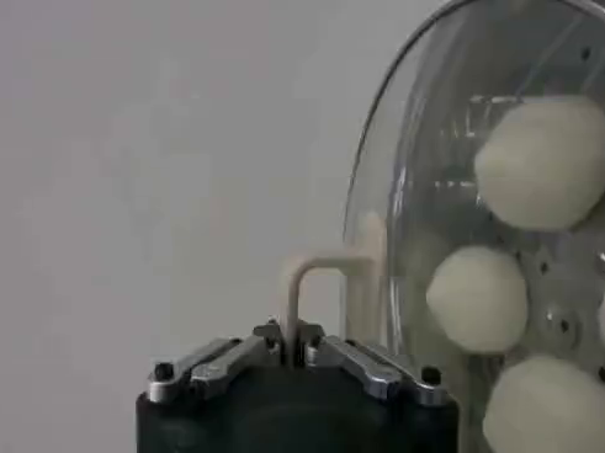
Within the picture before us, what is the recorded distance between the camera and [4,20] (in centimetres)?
46.6

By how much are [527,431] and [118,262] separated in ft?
1.571

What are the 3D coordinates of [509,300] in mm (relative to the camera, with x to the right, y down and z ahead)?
(133, 48, 274)

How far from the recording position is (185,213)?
1.716ft

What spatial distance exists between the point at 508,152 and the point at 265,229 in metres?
0.349

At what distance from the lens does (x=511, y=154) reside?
0.762ft

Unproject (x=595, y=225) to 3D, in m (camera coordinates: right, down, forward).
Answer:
(0.156, 0.000, 0.231)

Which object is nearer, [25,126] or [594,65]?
[594,65]

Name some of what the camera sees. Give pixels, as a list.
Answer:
- cover (429, 148)

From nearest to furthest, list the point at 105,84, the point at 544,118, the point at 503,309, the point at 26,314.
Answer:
the point at 544,118 → the point at 503,309 → the point at 105,84 → the point at 26,314

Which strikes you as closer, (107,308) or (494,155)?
(494,155)

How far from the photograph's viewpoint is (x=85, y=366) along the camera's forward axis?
0.548 meters

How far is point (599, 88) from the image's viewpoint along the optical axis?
0.229 meters

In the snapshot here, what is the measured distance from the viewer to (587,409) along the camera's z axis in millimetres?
204

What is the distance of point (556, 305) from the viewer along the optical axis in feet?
0.838

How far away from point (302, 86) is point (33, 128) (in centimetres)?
34.7

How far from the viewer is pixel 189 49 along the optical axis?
1.607ft

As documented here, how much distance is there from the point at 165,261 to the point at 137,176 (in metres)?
0.118
